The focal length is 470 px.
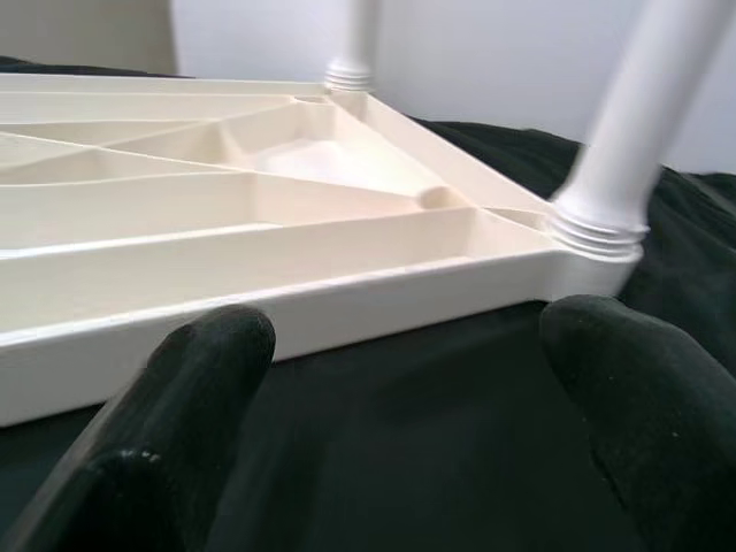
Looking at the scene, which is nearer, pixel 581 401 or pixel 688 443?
pixel 688 443

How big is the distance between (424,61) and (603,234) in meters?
0.329

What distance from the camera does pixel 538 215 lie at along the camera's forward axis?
250mm

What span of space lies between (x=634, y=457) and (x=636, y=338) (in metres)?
0.018

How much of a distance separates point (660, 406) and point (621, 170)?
16.8cm

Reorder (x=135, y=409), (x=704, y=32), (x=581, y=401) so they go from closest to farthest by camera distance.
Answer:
(x=135, y=409) < (x=581, y=401) < (x=704, y=32)

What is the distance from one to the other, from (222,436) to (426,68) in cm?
47.5

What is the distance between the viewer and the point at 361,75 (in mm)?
486

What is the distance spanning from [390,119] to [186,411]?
1.315 ft

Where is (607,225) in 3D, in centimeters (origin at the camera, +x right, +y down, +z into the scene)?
(11.1, -2.0, 21.6)

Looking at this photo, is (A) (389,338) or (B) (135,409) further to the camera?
(A) (389,338)

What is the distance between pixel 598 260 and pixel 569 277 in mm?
16

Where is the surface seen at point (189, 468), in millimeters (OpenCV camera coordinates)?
(-24, 27, 62)

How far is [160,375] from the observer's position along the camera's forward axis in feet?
0.219

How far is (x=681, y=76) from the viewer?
18.3 cm

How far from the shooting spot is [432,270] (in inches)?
7.40

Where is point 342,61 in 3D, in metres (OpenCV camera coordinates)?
(-0.027, -0.216, 0.485)

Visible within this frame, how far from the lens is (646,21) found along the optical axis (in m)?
0.182

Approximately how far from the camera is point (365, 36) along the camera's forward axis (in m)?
0.470

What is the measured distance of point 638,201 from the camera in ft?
0.702

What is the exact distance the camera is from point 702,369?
0.067m

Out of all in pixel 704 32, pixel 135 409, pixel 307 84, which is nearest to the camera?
pixel 135 409

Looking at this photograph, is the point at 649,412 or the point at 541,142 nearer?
the point at 649,412
